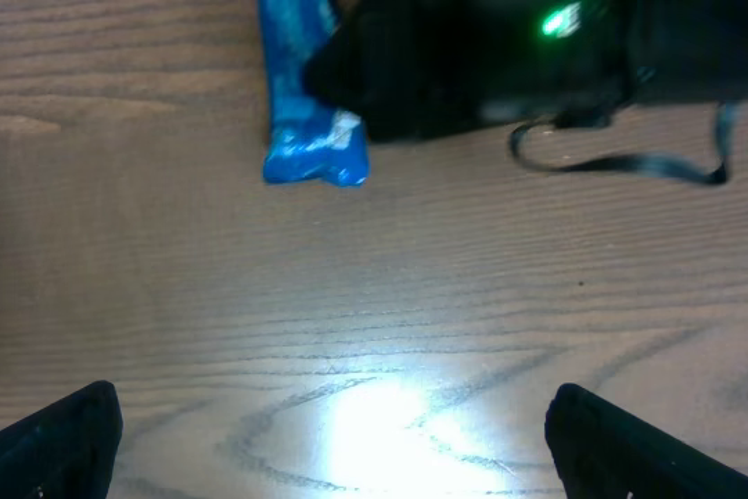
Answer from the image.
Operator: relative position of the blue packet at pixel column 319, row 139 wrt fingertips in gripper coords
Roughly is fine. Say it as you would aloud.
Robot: Left: one centimetre; up: two centimetres; forward: seventeen centimetres.
